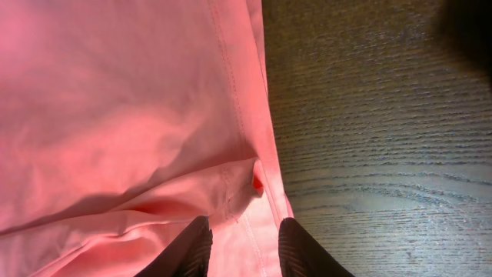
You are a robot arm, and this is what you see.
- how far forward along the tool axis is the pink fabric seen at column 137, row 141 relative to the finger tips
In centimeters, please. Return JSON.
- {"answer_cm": 7.0}
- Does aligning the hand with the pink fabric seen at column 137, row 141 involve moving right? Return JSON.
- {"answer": false}
